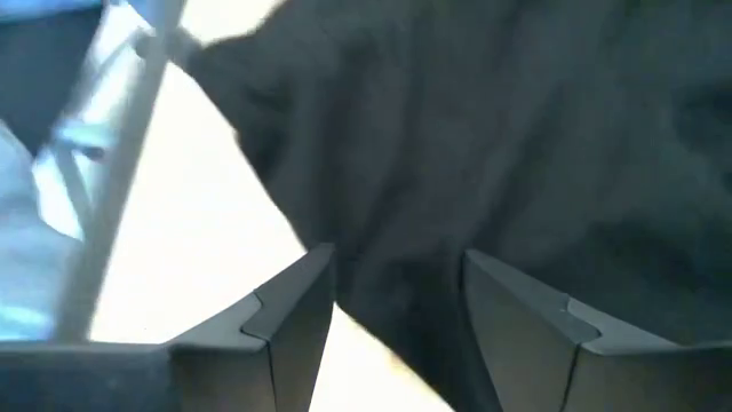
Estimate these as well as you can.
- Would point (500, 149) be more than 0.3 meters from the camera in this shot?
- no
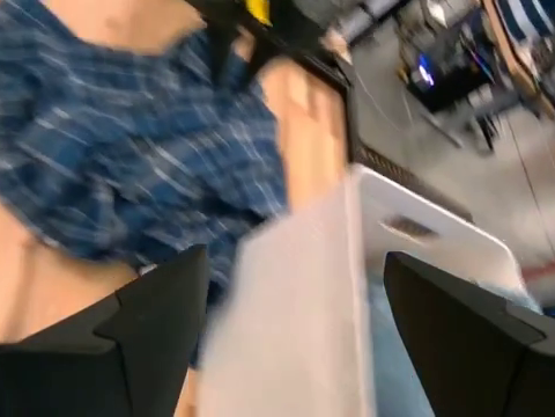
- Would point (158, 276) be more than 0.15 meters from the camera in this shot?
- no
